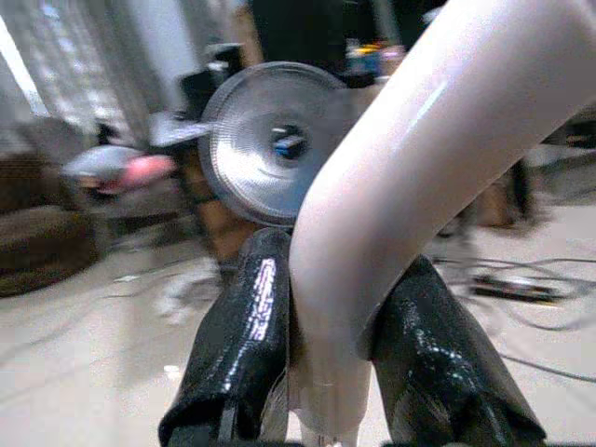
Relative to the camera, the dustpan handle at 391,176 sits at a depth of 5.9 cm.
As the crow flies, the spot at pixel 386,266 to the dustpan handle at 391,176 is 1.6 cm.
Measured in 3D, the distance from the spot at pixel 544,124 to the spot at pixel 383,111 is 2.7 cm.
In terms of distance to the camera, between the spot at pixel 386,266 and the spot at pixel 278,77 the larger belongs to the spot at pixel 278,77.
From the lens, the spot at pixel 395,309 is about 6.6 cm away.
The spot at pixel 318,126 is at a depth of 95.4 cm.
